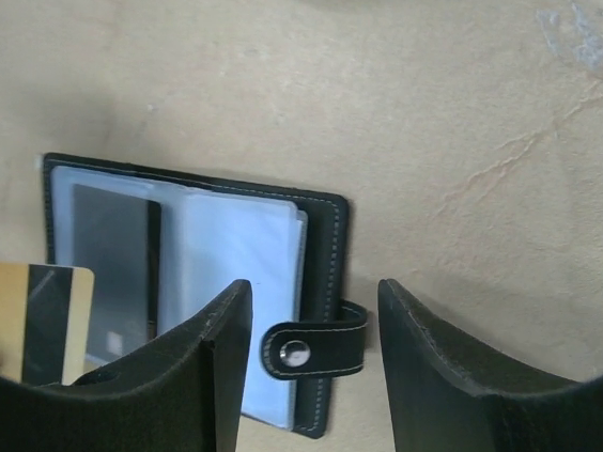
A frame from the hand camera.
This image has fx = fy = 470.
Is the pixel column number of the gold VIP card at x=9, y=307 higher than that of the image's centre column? no
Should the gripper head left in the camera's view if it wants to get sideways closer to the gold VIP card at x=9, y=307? yes
